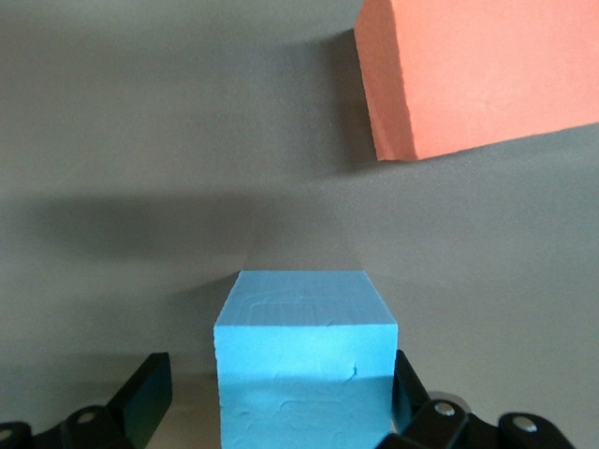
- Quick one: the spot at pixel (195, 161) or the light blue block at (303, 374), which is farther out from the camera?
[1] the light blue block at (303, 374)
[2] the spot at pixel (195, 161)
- 2
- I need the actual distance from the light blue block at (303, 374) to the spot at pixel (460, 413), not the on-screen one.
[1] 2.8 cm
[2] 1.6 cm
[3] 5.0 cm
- 3
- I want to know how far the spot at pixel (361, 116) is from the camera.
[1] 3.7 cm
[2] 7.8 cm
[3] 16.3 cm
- 3
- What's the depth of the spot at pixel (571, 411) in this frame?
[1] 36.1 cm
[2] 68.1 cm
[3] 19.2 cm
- 3
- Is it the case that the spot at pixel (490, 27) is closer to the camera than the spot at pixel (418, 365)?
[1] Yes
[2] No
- 1
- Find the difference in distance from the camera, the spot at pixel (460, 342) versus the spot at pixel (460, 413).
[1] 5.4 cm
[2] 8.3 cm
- 2
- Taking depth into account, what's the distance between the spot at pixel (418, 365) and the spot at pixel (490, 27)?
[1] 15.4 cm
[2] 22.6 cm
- 1
